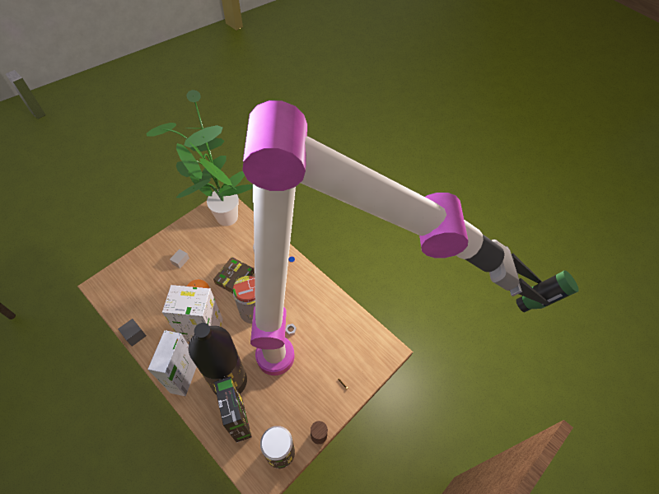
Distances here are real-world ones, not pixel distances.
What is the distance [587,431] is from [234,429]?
1.386 m

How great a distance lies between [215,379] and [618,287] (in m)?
1.839

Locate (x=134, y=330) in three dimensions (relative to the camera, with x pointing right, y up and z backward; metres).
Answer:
(-0.488, -0.209, -1.135)

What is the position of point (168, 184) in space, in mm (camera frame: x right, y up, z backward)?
(-809, 317, -2280)

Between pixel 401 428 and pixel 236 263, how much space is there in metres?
0.897

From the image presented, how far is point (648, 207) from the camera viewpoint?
2257mm

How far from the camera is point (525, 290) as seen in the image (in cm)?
80.3

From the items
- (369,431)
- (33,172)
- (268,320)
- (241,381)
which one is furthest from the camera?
(33,172)

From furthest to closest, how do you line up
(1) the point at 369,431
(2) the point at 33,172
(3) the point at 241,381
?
(2) the point at 33,172, (1) the point at 369,431, (3) the point at 241,381

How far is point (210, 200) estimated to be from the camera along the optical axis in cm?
132.0

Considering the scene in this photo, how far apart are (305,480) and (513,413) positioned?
802 mm

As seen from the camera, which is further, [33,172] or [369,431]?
[33,172]

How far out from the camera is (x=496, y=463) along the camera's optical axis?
1.117m

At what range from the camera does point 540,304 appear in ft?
2.800

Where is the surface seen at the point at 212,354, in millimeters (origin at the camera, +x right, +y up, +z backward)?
(-227, -209, -884)

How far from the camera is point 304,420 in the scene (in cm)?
106.5

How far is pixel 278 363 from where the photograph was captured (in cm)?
110.4

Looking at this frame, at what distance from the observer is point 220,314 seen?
1.172 metres

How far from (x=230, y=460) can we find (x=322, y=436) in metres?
0.218

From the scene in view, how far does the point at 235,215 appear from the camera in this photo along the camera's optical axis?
1.346m

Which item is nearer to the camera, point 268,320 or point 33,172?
point 268,320

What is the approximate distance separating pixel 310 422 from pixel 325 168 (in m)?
0.718
